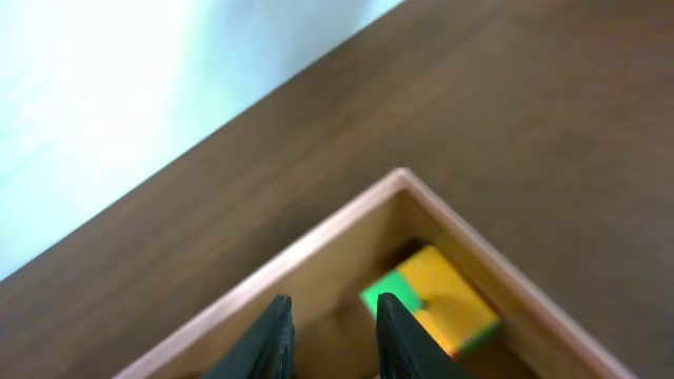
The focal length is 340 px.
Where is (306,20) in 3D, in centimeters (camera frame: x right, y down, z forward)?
(-3.4, -19.1, 38.2)

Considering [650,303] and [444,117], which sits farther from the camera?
[444,117]

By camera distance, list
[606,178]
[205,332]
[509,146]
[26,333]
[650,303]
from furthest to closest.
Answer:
1. [26,333]
2. [509,146]
3. [606,178]
4. [650,303]
5. [205,332]

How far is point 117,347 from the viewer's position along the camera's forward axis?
11.32 inches

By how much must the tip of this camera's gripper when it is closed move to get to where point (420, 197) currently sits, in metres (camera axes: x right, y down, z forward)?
(0.040, -0.030, 0.067)

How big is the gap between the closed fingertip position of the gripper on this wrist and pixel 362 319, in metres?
0.149

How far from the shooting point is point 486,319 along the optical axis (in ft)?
0.545

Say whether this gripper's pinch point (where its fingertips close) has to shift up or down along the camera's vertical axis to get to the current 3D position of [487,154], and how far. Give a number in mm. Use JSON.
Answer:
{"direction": "up", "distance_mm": 63}

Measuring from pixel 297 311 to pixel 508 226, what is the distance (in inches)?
6.06

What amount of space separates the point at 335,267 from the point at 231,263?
136 millimetres

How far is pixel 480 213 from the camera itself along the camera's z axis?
0.817ft

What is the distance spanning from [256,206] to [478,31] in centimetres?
28.7

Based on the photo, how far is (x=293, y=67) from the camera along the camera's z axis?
40.8 centimetres

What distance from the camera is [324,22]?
39.5cm

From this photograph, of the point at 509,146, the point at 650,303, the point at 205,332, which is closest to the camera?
the point at 205,332

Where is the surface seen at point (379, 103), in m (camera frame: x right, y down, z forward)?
(0.042, -0.086, 0.339)

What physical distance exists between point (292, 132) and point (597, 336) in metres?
0.293

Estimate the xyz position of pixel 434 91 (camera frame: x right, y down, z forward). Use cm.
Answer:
(9.2, -9.5, 32.6)

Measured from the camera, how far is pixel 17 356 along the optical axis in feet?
1.036

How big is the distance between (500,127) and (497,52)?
0.096 meters

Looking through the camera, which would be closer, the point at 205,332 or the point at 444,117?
the point at 205,332

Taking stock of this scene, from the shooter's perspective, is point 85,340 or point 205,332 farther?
point 85,340

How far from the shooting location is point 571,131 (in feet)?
0.855

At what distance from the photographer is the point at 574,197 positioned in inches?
9.21

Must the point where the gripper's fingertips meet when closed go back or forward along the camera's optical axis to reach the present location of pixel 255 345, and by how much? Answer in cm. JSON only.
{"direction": "back", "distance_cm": 3.0}

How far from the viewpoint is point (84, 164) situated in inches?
13.66

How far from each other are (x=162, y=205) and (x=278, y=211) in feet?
0.475
